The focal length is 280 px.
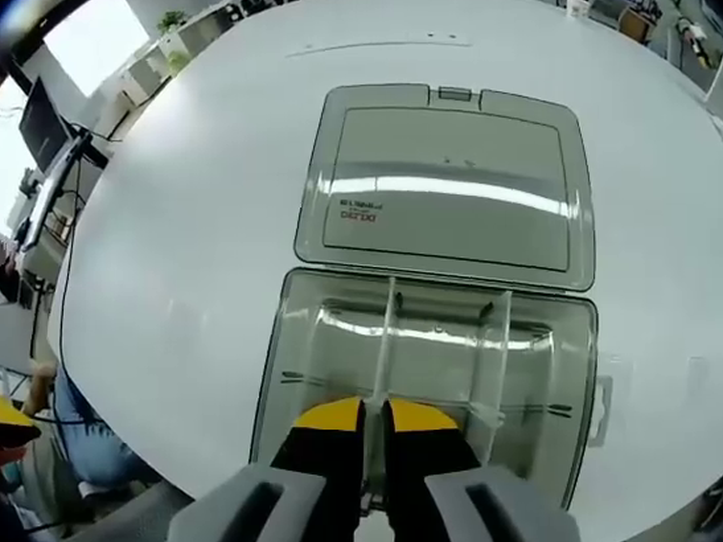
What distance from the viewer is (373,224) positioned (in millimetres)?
150

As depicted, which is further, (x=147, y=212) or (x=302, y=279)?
(x=147, y=212)

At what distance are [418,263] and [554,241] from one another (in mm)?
78

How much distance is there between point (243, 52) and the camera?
0.43 m

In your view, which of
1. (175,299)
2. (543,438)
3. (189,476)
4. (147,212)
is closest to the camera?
(543,438)

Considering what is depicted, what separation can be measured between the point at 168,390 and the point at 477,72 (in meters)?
0.47

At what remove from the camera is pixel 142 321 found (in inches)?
8.35

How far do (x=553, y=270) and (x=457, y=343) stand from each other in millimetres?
70

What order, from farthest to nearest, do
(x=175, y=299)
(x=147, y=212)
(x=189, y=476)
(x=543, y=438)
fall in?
(x=147, y=212) > (x=175, y=299) > (x=189, y=476) > (x=543, y=438)

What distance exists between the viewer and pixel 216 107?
0.33 metres

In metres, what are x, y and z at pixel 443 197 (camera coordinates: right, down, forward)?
(0.045, -0.040, 0.144)

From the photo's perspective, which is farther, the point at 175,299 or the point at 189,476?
the point at 175,299

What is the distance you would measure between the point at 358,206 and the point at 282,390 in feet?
0.36

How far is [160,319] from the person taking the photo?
0.21m

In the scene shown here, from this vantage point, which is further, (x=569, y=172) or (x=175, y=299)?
(x=175, y=299)

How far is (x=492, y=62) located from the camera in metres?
0.26

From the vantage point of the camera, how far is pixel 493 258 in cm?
13.3

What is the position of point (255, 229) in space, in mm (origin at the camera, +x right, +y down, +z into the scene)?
(-88, -35, 218)

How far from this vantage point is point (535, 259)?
0.414ft

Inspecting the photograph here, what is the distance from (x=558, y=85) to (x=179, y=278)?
48.9 cm

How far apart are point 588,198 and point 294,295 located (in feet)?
0.59

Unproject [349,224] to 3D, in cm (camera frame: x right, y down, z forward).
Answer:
(-0.7, -2.6, 15.2)

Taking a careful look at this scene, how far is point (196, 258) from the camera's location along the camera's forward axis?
0.22 meters
